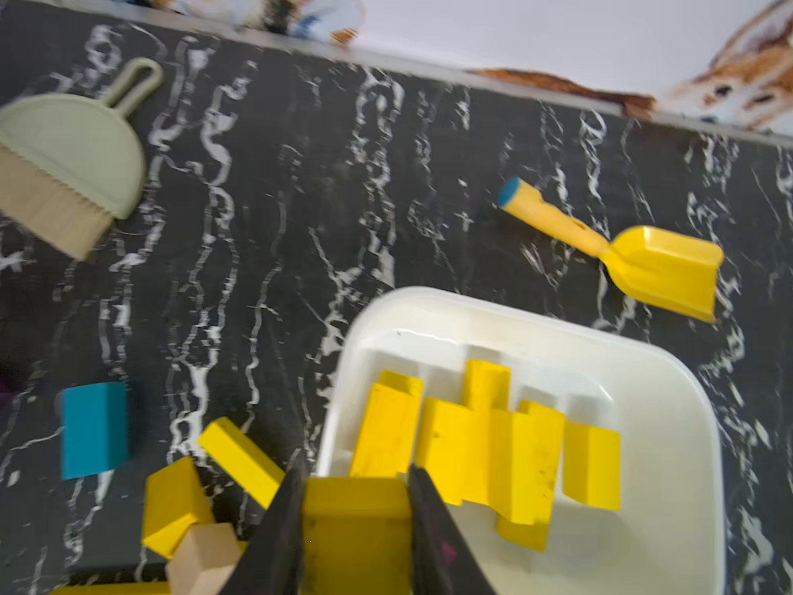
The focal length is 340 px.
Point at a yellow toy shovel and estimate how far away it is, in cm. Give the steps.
Position in the image: (646, 267)
Edges: (524, 222), (716, 285)
Size in pixels = sqrt((716 - 524)^2 + (285 - 222)^2) = 202 px
True size: about 17.0 cm
Depth = focal length * true size / size in pixels = 340 * 17.0 / 202 = 28.6 cm
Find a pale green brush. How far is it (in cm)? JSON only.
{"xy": [55, 155], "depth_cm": 25.5}
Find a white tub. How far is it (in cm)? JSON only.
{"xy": [672, 399], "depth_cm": 22.1}
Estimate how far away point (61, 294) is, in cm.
24.4
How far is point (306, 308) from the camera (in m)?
0.263
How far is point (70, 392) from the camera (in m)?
0.210
